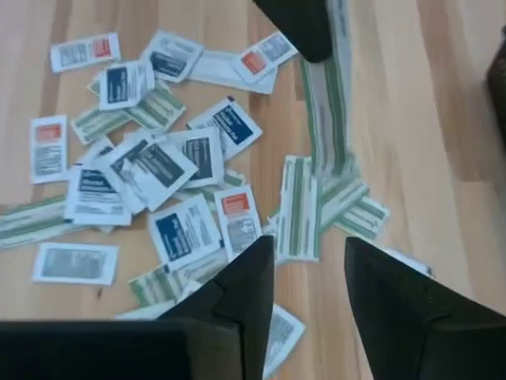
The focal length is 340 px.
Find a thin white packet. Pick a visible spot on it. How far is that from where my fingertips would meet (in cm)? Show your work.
Where the fingertips would meet: pixel (310, 249), depth ~ 10.9 cm
Thin white packet: pixel (46, 132), depth ~ 30.3 cm
Ahead = object depth - fingertip depth = 30.3 - 10.9 = 19.4 cm
Right of the fingertips ~ -21.6 cm
Down from the fingertips ~ -7.1 cm
Total distance = sqrt(ahead**2 + right**2 + down**2) = sqrt(19.4**2 + (-21.6)**2 + (-7.1)**2) = 29.9 cm
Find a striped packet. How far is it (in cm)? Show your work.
Position in the image: (30, 223)
Edges: (30, 202), (40, 241)
Size in pixels = sqrt((40 - 30)**2 + (241 - 202)**2) = 40 px
True size ~ 3.5 cm
Depth = focal length * true size / size in pixels = 340 * 3.5 / 40 = 29.8 cm
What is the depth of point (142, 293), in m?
0.266
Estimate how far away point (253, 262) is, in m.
0.085
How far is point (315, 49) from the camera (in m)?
0.135
